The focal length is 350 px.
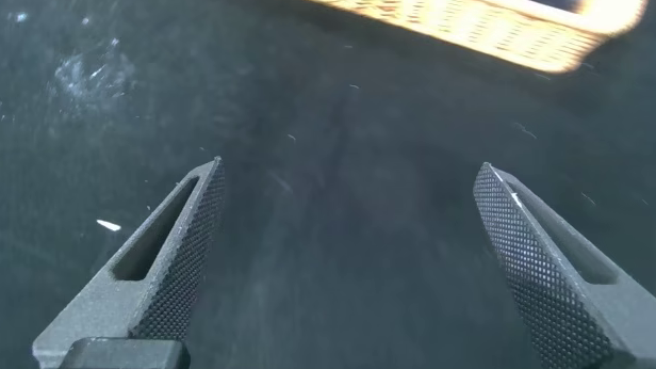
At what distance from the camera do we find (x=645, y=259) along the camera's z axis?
0.949 ft

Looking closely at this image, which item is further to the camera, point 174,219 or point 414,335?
point 414,335

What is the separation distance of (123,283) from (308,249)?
0.731 feet

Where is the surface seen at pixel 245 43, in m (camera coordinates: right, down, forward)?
(-0.080, -0.136, 0.334)

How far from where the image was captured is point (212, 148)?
31.5cm

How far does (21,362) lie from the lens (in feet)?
0.922

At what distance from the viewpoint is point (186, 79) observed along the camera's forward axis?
0.328 metres

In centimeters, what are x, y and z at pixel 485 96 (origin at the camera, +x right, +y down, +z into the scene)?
(14.5, -8.1, 32.0)

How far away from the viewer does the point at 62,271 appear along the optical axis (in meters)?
0.295

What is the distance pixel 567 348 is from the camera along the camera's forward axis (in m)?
0.078

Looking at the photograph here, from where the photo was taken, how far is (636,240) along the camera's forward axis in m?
0.292

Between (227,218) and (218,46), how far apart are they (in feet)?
0.547

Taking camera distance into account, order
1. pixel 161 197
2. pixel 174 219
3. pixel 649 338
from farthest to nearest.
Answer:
pixel 161 197 → pixel 174 219 → pixel 649 338

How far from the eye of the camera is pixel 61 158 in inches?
12.38

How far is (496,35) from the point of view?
0.305 metres

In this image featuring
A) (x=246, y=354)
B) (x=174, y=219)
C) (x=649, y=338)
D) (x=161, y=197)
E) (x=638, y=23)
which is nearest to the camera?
(x=649, y=338)

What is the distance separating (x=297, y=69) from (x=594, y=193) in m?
0.287

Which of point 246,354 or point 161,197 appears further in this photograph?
point 161,197

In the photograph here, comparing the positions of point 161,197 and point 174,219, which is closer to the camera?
point 174,219

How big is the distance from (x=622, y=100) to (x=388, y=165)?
0.224 metres

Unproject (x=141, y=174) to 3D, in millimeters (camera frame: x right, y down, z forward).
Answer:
(-170, -9, 311)

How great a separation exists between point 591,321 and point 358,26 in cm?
32.1

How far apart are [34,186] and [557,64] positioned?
1.604 ft
